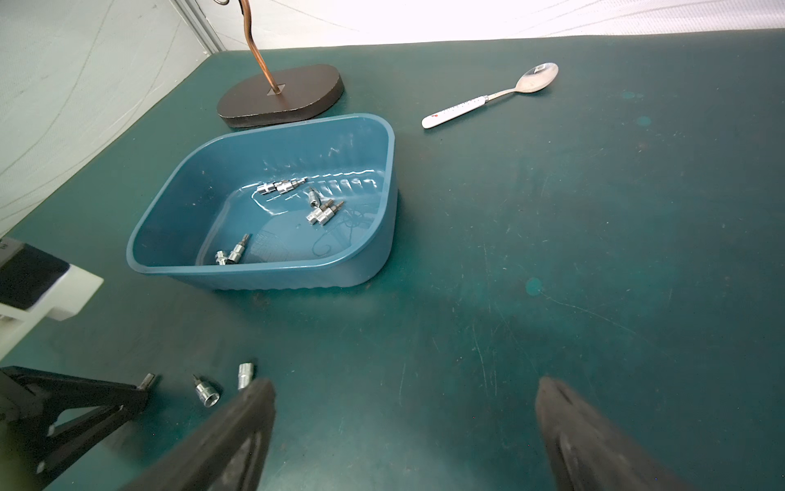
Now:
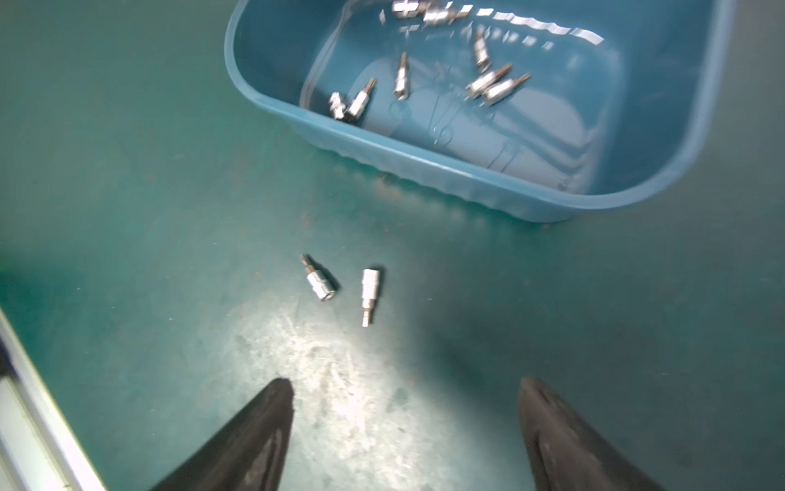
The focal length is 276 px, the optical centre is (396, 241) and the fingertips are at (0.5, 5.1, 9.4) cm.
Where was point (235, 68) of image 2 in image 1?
[131, 256]
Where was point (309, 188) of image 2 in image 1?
[205, 325]
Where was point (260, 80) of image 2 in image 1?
[157, 259]
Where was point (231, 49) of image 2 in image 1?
[131, 246]
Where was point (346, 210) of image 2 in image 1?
[232, 329]
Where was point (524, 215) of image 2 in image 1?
[350, 282]
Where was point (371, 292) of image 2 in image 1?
[245, 382]
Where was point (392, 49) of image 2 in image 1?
[262, 213]
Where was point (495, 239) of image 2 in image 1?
[335, 307]
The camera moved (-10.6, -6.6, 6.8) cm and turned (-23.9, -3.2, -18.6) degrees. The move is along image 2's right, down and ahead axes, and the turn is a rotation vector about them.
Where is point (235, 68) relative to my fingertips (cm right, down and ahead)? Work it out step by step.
Match in image 1: (131, 256)
Lens distortion: small
Corrected for the turn = (131, 256) rotated by (23.9, 3.2, 18.6) degrees = (155, 47)
Parallax in x = 155 − 235 = -80 px
Pixels from centre = 155 − 396 = -241 px
Depth = (focal length × move right − pixels from centre × move ahead) ÷ parallax = (276 × (-10.6) − (-241) × 6.8) ÷ (-80) = (-2925.6 − (-1638.8)) ÷ (-80) = -1286.8 ÷ (-80) = 16.1 cm
Right of the camera ≈ -9.5 cm
Down from the camera ≈ -9.5 cm
Offset = (right, down, depth) − fingertips = (-9.5, -9.5, 16.1) − (0.5, 5.1, 9.4) = (-10.0, -14.6, 6.7) cm
Between the fingers? no
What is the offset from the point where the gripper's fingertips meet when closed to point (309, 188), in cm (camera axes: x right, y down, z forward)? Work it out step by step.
Match in image 1: (205, 325)
Lens distortion: small
Corrected for the turn = (205, 325) rotated by (23.9, 3.2, 18.6) degrees = (228, 148)
Parallax in x = 228 − 309 = -81 px
Pixels from centre = 228 − 396 = -168 px
Depth = (focal length × move right − pixels from centre × move ahead) ÷ parallax = (276 × (-10.6) − (-168) × 6.8) ÷ (-81) = (-2925.6 − (-1142.4)) ÷ (-81) = -1783.2 ÷ (-81) = 22.0 cm
Right of the camera ≈ -7.0 cm
Down from the camera ≈ -4.0 cm
Offset = (right, down, depth) − fingertips = (-7.0, -4.0, 22.0) − (0.5, 5.1, 9.4) = (-7.5, -9.1, 12.6) cm
Between the fingers? no
